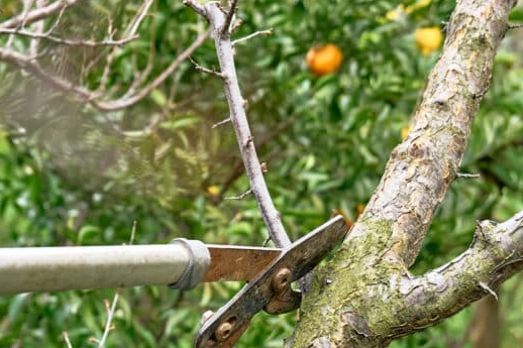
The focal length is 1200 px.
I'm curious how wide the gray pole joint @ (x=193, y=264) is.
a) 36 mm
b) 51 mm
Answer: a
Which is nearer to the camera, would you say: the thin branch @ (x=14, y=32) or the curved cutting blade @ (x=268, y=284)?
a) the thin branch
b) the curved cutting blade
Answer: b
